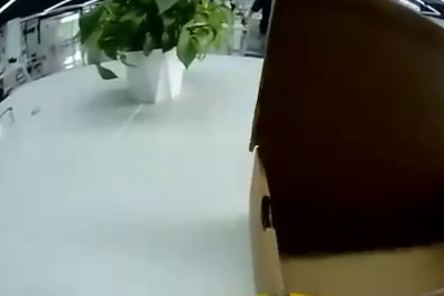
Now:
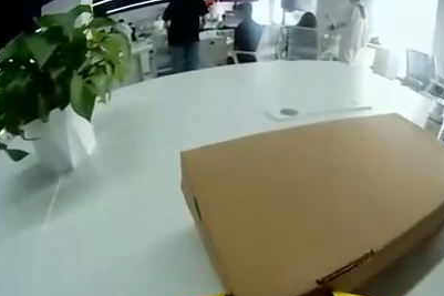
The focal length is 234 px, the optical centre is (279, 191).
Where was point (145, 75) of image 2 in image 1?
[233, 52]
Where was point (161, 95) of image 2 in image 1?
[246, 73]
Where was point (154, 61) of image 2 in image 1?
[245, 41]
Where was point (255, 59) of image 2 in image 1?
hidden
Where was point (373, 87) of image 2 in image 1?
hidden
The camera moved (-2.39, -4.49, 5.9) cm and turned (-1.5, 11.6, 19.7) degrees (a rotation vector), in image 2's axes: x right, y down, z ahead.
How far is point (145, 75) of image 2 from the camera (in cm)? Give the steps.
Same point in image 1: (233, 52)
Lens distortion: too large to triangulate
Depth ≈ 242.0 cm
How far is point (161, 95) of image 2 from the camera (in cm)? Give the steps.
Same point in image 1: (246, 73)
Lens distortion: too large to triangulate
Depth ≈ 58.7 cm
